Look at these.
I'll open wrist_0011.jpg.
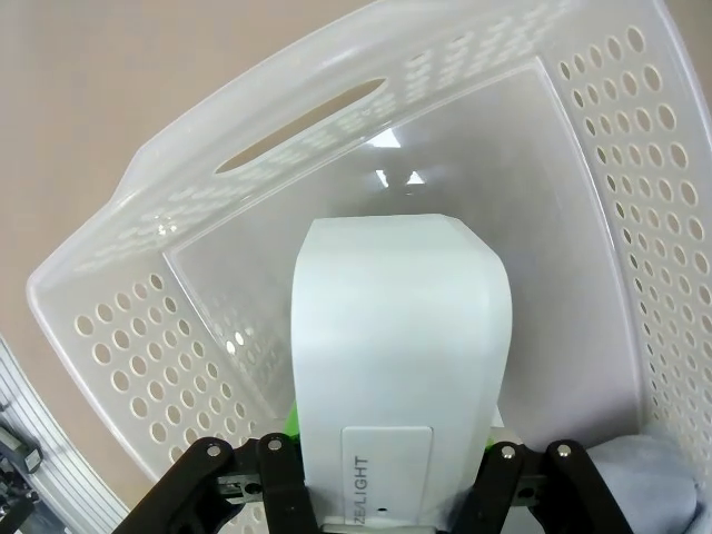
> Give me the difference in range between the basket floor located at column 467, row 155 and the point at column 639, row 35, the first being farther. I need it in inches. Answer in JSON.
{"value_in": 3.1}
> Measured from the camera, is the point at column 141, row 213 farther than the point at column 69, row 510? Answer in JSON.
{"value": false}
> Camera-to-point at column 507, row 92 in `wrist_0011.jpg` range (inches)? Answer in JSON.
{"value_in": 5.7}
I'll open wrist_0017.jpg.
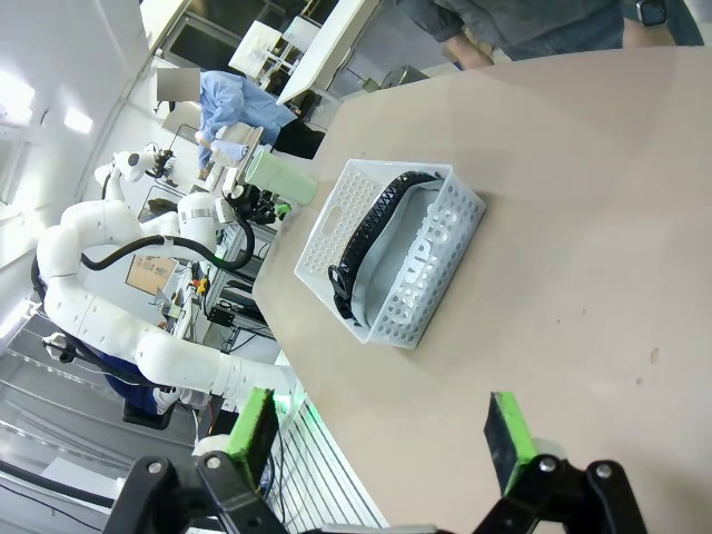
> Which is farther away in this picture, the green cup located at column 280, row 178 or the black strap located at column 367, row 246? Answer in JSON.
{"value": "green cup"}
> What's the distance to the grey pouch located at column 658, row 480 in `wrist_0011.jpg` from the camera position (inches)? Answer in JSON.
{"value_in": 5.2}
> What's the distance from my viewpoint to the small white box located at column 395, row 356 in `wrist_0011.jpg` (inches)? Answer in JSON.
{"value_in": 3.0}
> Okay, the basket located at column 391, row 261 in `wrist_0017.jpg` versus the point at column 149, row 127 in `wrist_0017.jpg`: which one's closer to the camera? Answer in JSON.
{"value": "basket located at column 391, row 261 in `wrist_0017.jpg`"}
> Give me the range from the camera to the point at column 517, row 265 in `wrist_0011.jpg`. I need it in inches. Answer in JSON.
{"value_in": 6.5}
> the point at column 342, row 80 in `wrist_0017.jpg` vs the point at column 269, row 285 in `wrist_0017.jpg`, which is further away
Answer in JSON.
{"value": "point at column 342, row 80 in `wrist_0017.jpg`"}
